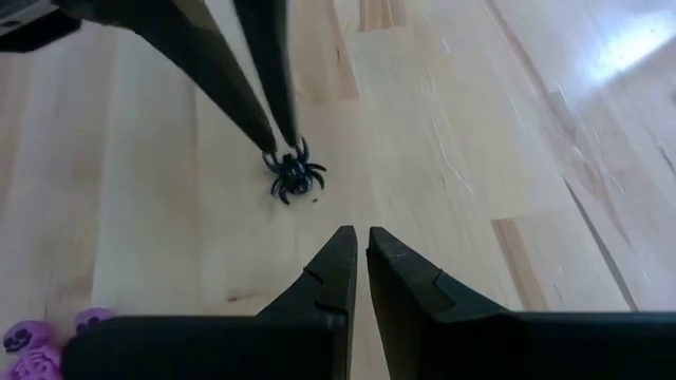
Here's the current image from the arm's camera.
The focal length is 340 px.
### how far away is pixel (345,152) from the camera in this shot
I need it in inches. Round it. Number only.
7

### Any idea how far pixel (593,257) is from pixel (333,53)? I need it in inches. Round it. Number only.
7

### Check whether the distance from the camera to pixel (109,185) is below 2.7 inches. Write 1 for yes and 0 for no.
0

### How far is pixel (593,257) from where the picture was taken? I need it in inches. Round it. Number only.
6

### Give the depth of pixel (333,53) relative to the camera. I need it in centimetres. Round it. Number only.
20

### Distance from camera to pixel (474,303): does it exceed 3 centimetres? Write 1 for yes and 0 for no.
1

